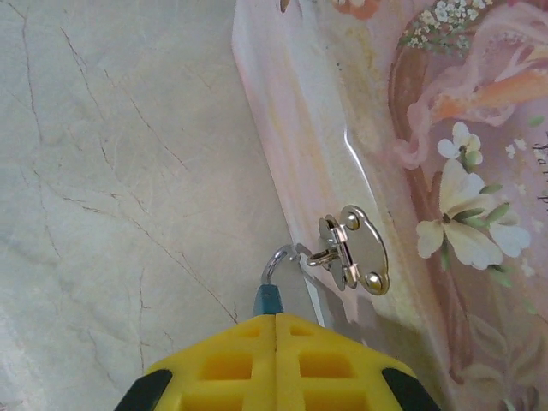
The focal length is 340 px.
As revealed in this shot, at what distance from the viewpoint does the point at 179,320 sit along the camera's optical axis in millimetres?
142

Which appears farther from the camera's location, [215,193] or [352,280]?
[215,193]

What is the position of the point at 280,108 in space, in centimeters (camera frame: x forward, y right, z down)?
(12.3, 0.4, -3.6)

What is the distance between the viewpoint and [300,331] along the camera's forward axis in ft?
0.266

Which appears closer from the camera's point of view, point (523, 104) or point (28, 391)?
point (523, 104)

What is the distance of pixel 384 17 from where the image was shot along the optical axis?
0.086 m

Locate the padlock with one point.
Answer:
(267, 300)

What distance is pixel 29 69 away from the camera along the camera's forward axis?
14.8 centimetres

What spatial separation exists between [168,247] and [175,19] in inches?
4.45

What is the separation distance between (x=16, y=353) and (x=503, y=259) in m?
0.167

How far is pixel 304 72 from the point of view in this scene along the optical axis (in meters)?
0.096

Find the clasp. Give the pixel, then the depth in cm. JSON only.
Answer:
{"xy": [360, 253], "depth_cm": 8.9}

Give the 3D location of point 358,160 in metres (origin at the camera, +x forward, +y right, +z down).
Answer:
(0.080, 0.021, -0.011)

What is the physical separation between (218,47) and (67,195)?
100mm

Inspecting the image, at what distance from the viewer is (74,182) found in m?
0.144

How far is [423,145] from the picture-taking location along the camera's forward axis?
0.268ft

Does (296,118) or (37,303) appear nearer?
(296,118)

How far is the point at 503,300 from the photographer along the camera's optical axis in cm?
7.9

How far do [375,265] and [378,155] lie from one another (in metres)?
0.027

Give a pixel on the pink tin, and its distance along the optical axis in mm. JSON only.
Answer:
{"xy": [360, 128], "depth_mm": 80}
